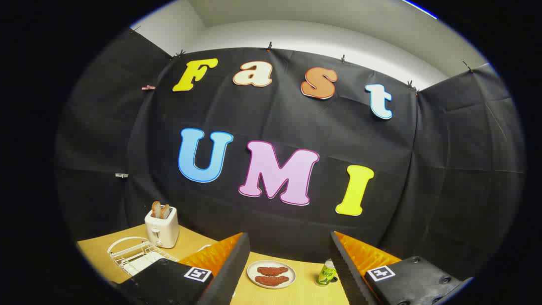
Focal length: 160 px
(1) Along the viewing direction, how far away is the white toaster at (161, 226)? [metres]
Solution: About 0.486 m.
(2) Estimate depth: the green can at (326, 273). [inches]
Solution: I'd say 15.5 in.
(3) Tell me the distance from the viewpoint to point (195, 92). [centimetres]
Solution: The camera is 86.9 cm from point (195, 92).
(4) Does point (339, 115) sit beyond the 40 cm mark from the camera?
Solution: Yes.
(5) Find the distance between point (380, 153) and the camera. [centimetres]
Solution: Point (380, 153) sits about 75.2 cm away.
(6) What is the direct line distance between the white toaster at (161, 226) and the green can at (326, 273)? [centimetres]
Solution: It's about 67.1 cm.
